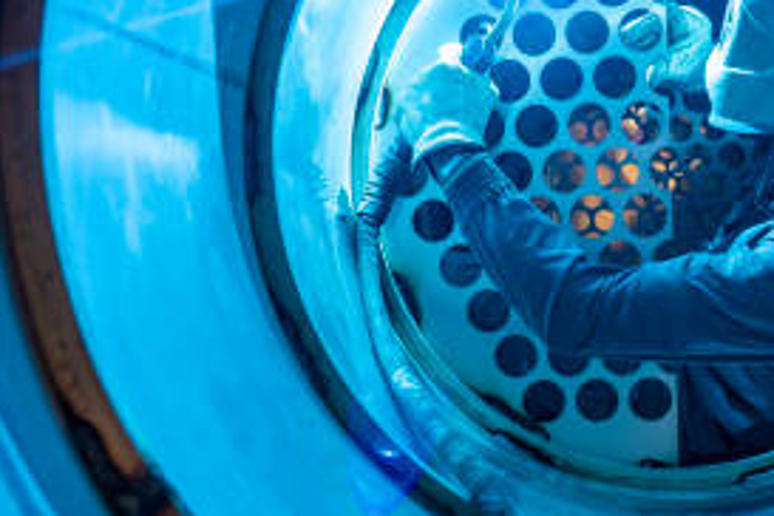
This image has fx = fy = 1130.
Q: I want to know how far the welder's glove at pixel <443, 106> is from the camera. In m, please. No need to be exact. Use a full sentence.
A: The camera's distance to the welder's glove at pixel <443, 106> comes out to 1.5 m.
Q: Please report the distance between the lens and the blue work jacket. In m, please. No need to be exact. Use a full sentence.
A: Relative to the camera, the blue work jacket sits at a depth of 1.5 m.
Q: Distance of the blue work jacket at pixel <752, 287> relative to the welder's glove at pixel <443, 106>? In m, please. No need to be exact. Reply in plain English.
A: Straight-line distance, the welder's glove at pixel <443, 106> to the blue work jacket at pixel <752, 287>: 0.5 m.
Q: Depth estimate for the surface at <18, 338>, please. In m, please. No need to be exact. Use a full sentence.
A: The camera is separated from the surface at <18, 338> by 0.8 m.
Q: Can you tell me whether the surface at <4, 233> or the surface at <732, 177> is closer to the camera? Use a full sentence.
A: Of the surface at <4, 233> and the surface at <732, 177>, the shallower in depth is the surface at <4, 233>.
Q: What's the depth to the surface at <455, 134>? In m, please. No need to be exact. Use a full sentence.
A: The scene depth at the surface at <455, 134> is 1.5 m.
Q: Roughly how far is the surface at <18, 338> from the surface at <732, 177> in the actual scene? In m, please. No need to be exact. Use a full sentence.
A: The real-world distance between the surface at <18, 338> and the surface at <732, 177> is approximately 1.1 m.
